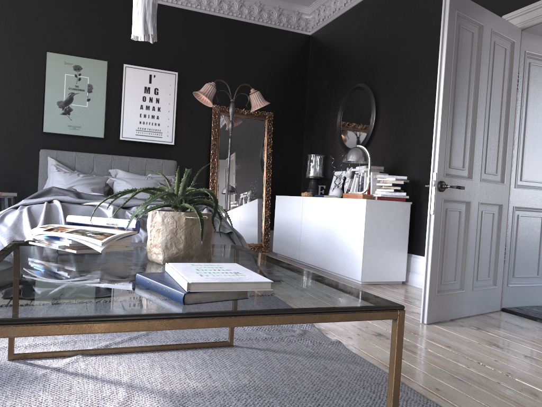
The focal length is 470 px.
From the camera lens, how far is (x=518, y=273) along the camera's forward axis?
163 inches

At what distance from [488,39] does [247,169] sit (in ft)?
13.8

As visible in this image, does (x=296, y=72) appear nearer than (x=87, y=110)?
No

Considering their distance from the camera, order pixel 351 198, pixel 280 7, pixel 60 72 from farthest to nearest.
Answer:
pixel 280 7 > pixel 60 72 > pixel 351 198

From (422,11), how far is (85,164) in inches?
180

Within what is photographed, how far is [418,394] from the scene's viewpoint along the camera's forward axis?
2.07 meters

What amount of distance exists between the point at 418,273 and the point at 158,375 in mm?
3490

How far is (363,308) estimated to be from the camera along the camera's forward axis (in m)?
1.19

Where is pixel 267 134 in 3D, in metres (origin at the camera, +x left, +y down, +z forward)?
(0.06, -1.23, 7.36)

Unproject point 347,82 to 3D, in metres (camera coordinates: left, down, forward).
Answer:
(-1.06, -1.79, 6.48)

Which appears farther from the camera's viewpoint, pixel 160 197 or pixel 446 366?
pixel 446 366

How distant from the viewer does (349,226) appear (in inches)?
198

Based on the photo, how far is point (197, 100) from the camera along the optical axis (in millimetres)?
7008

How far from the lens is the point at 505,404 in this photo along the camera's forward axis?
6.69 ft

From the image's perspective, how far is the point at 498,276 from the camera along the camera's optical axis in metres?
3.91

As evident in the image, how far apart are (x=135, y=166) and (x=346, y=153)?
3087 millimetres

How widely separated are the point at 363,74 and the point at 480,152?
2.85 metres

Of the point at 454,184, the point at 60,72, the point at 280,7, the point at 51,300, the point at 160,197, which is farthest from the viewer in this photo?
the point at 280,7

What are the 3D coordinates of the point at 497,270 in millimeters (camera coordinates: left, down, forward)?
(-1879, 474, 3897)

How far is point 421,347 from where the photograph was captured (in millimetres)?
2798

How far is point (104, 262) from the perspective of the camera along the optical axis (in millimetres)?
1660

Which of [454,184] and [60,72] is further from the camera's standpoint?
[60,72]

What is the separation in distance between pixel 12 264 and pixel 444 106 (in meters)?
2.89
